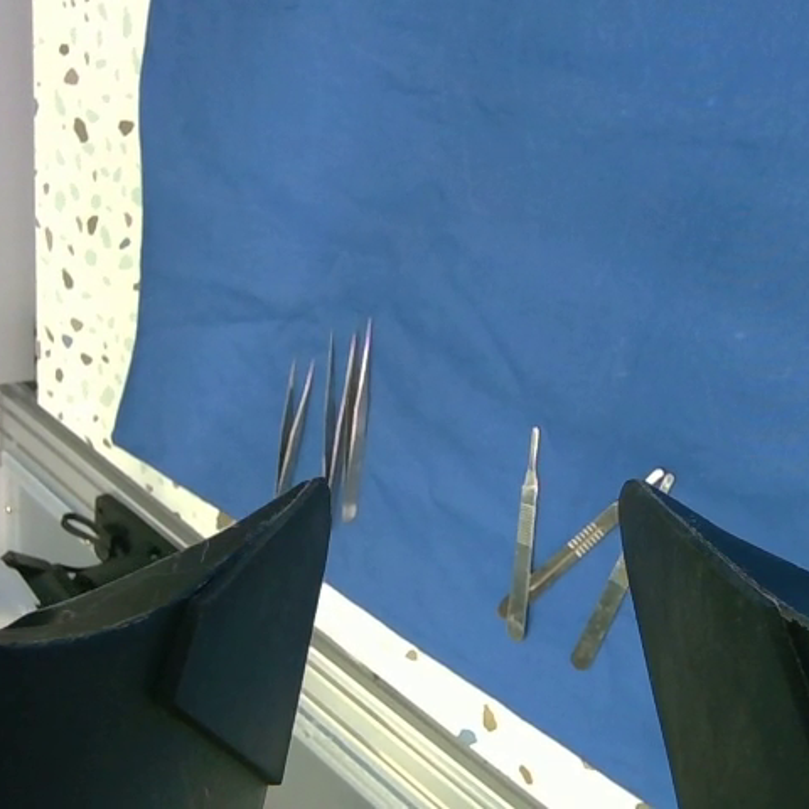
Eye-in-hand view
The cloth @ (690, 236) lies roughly 18.1 centimeters from the fingertips.
